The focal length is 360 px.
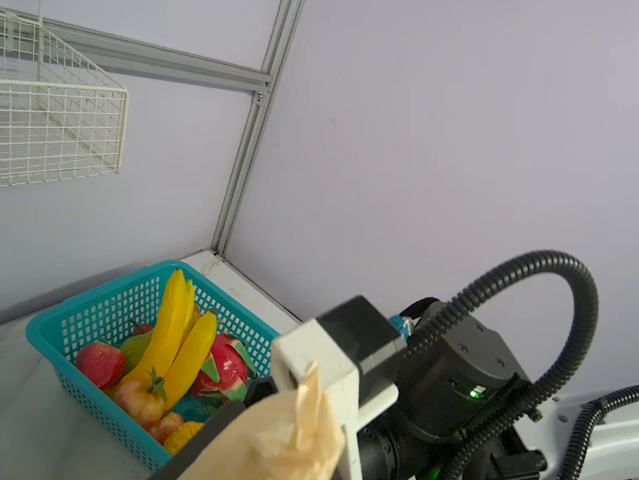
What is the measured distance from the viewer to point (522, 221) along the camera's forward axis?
63.3cm

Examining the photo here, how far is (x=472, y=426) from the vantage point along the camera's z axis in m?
0.218

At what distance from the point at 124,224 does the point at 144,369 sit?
32.6 cm

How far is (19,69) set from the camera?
0.405m

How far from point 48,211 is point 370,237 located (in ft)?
1.809

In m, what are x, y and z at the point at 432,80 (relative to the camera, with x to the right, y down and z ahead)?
(0.194, -0.254, 0.654)

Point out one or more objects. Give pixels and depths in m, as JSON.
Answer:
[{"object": "teal basket", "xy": [96, 312], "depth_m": 0.516}]

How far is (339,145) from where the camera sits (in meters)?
0.754

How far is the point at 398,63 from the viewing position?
67.3 centimetres

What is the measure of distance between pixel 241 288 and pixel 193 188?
23.2 cm

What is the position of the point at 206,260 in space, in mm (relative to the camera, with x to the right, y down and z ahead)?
(-268, 47, 859)

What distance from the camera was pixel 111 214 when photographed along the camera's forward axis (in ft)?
2.060

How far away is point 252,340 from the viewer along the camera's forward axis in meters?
0.605

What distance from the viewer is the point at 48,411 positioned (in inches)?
18.05

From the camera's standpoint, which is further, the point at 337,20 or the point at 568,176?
the point at 337,20

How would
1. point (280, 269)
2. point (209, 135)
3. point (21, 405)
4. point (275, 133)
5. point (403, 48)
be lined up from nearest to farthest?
point (21, 405), point (403, 48), point (209, 135), point (275, 133), point (280, 269)

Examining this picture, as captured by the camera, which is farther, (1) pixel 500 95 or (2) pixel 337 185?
(2) pixel 337 185

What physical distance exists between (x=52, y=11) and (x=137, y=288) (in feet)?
1.135
